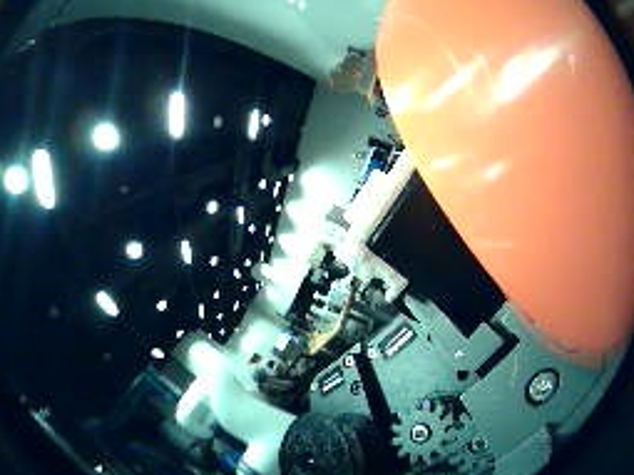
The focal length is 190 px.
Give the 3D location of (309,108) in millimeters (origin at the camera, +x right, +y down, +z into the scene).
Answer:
(-225, -4209, 5280)

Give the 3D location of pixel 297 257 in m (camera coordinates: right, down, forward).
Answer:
(-0.730, 0.747, 6.995)

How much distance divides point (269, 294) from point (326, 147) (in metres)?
6.03

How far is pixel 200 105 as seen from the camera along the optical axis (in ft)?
7.95

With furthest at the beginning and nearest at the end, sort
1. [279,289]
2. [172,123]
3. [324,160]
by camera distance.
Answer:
[279,289] → [324,160] → [172,123]

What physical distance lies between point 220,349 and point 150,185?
571.8cm

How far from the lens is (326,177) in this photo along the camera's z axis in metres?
5.65

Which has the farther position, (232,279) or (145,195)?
(232,279)

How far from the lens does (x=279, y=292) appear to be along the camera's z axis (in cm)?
741.4

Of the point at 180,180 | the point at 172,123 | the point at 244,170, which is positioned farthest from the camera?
the point at 244,170

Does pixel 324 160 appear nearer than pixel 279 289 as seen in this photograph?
Yes

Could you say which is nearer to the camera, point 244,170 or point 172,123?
point 172,123

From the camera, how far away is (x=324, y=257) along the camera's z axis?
616.3cm

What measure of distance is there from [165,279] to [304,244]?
14.497 feet

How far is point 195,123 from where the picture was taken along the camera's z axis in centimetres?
254.5

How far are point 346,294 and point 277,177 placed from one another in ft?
15.77

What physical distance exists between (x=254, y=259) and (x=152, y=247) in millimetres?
4506

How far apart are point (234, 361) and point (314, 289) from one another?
5.61 metres

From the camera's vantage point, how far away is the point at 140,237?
8.558ft

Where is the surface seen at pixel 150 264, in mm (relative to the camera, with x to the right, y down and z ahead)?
(-3332, 671, 3003)

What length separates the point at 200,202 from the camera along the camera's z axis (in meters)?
3.66

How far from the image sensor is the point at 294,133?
5.45 m

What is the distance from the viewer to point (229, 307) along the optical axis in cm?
674.0
